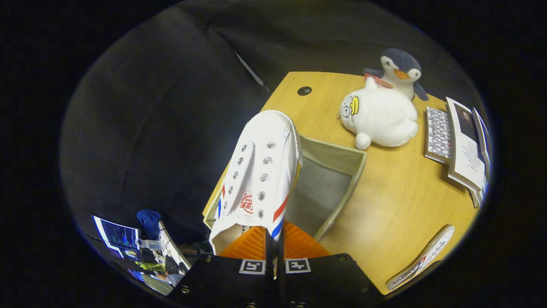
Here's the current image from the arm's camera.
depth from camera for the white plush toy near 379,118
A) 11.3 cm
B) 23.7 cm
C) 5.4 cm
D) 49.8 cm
B
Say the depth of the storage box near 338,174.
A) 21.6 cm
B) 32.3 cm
B
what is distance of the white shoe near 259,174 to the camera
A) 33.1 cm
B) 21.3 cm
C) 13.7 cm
C
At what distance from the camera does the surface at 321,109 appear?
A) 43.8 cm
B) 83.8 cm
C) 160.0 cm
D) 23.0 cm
A
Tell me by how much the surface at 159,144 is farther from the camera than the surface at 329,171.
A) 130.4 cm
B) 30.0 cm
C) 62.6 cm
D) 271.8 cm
B
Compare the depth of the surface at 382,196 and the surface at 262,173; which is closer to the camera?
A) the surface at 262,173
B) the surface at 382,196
A
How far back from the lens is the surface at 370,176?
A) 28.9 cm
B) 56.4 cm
A
